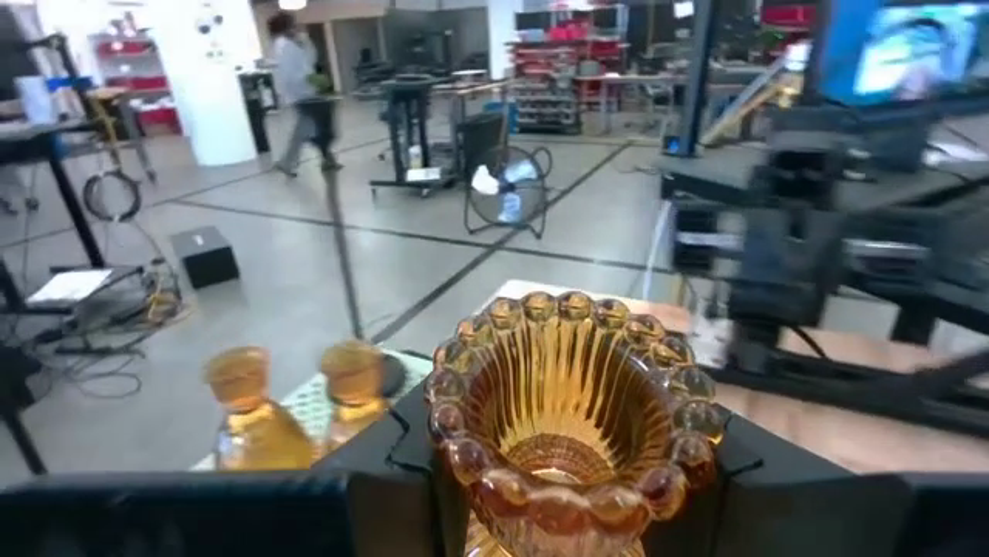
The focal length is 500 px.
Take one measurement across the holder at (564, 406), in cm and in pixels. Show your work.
Real size ≈ 4.2 cm
Edges: (428, 423), (723, 423)
Size in the image = 723 − 428 = 295 px
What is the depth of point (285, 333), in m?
2.439
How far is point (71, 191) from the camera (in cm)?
272.3
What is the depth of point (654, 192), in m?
4.178
